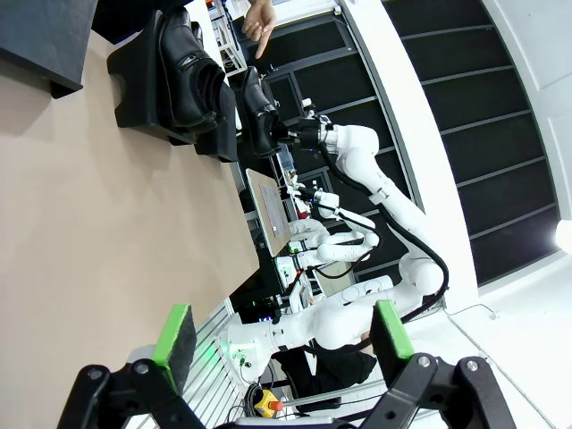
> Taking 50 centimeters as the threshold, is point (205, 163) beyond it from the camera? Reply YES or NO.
YES
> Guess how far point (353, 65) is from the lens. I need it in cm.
493.4
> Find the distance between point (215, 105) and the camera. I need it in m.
0.628
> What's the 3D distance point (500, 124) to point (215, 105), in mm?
5279
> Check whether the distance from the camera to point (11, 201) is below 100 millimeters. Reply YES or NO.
NO
